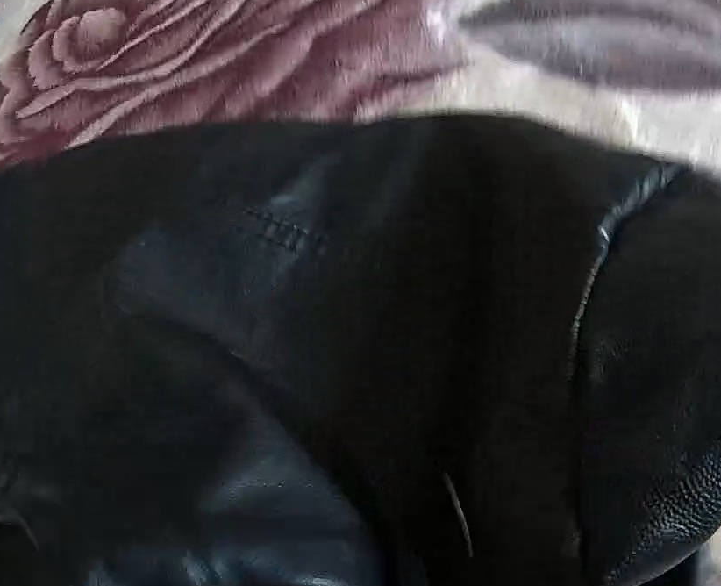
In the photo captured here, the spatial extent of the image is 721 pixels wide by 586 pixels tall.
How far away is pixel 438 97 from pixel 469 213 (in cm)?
6.4

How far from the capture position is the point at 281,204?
17.0 cm

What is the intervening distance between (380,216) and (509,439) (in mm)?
80

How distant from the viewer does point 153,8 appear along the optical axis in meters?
0.289

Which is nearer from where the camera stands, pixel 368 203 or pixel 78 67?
pixel 368 203

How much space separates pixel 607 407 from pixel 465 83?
13.7 cm

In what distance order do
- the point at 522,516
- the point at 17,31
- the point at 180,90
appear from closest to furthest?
the point at 522,516 < the point at 180,90 < the point at 17,31

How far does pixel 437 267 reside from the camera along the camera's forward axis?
15.6 centimetres

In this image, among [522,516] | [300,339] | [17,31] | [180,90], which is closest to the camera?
[522,516]

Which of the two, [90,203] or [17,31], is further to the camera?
[17,31]

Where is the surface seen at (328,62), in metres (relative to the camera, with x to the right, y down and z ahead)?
(-0.014, -0.102, 0.221)

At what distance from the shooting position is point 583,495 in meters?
0.101

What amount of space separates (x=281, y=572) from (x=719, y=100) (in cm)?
20.6

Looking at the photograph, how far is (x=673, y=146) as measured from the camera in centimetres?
16.1

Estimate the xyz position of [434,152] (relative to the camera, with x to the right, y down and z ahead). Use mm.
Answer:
(23, -47, 171)

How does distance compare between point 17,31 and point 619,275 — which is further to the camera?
point 17,31

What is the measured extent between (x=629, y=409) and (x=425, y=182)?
9.5 cm

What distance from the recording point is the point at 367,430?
0.141 metres

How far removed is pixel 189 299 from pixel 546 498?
114mm

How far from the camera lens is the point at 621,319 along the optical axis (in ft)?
0.364

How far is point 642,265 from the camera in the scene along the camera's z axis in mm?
114

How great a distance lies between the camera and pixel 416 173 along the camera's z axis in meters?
0.170

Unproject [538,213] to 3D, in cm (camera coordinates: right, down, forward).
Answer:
(4.7, -2.3, 13.8)
